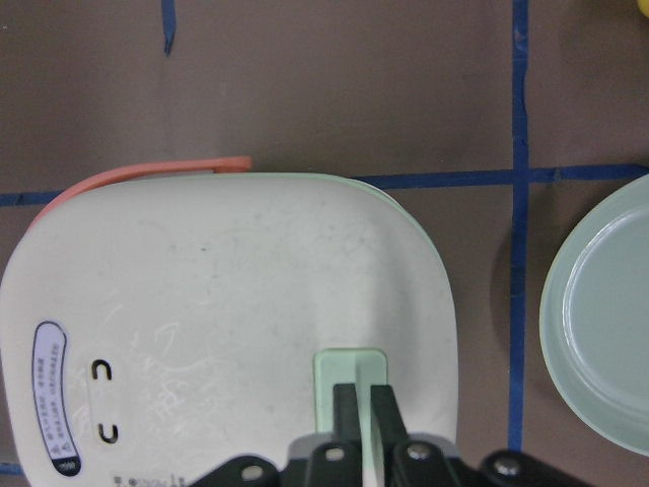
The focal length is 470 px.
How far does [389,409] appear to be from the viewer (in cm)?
13.9

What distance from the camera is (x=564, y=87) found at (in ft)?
1.030

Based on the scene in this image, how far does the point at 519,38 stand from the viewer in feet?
1.028

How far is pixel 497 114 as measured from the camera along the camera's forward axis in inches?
12.68

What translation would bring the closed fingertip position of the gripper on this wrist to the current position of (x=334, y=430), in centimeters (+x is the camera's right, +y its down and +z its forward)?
(-1.0, -0.7, -3.2)

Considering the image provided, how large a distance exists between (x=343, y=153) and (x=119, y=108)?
0.575 ft

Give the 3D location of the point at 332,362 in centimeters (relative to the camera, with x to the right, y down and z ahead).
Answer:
(0.2, 4.2, 16.7)

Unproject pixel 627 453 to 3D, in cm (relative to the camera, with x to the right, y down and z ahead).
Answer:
(21.9, 15.3, 34.2)

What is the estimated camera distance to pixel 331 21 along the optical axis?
329 millimetres

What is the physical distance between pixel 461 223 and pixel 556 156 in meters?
0.076

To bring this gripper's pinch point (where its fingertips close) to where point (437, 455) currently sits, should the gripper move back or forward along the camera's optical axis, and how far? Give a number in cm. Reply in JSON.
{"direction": "back", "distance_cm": 4.7}

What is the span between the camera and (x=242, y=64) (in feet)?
1.121

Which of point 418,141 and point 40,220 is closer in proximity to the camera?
point 40,220

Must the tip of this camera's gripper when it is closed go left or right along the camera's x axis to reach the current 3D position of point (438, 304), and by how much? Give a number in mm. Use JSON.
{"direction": "right", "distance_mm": 29}

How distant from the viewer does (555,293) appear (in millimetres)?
317

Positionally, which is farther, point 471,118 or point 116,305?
point 471,118

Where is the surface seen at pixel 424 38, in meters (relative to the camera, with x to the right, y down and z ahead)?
(0.067, -0.140, 0.322)

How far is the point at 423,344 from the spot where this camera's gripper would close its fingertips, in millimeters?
33

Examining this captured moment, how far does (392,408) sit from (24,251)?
150 mm

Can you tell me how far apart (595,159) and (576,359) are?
5.39 inches

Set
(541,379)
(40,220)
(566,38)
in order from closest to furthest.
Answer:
(40,220) < (566,38) < (541,379)

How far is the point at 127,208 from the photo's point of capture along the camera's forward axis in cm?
17.8

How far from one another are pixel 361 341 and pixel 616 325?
24.2cm

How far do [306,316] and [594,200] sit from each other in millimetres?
250

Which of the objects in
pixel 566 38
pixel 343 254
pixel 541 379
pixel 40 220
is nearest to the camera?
pixel 343 254

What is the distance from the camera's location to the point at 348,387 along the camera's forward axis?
0.510ft

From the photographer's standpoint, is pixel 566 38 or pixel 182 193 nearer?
pixel 182 193
